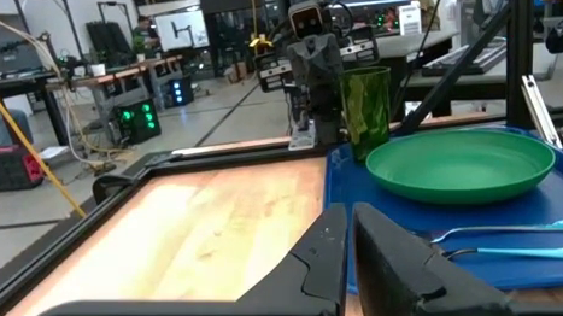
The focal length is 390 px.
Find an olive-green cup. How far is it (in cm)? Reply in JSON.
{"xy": [365, 82], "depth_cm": 63.2}
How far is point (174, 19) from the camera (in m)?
5.35
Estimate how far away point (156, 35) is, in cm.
542.9
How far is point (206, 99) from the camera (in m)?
5.52
